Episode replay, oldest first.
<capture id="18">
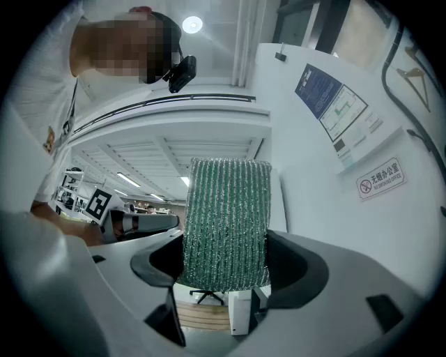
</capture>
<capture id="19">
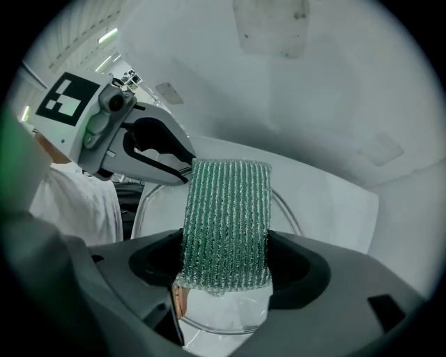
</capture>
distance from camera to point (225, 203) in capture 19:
0.084m
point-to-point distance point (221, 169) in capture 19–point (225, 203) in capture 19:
0.031m
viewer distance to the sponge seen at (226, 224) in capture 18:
0.094m
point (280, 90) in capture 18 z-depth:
1.037m
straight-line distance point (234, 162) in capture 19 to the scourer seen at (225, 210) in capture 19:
0.044m
